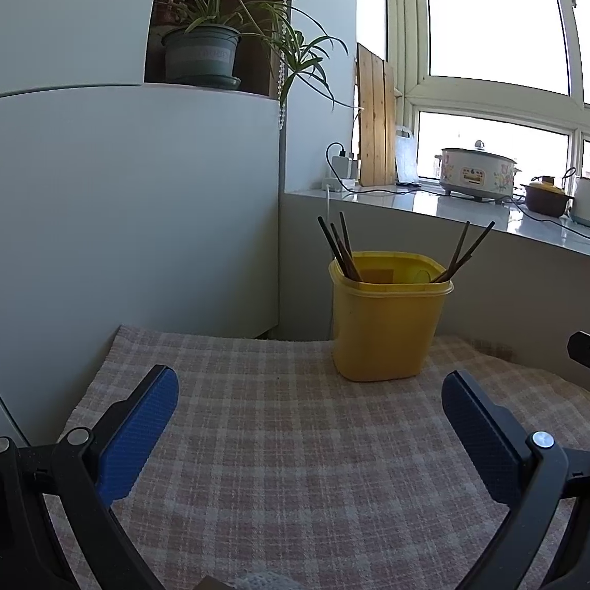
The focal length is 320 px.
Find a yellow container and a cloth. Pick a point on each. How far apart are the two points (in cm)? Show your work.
Yellow container: pixel (387, 315), depth ~ 34.3 cm
Cloth: pixel (286, 468), depth ~ 26.6 cm
Offset in the image plane ~ 17.6 cm
Depth offset = 34.3 - 26.6 = 7.7 cm
Total distance = sqrt(offset in the image plane**2 + depth offset**2) = sqrt(17.6**2 + 7.7**2) = 19.2 cm
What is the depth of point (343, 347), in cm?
38.5
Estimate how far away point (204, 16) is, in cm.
40.7
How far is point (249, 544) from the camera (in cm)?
18.5
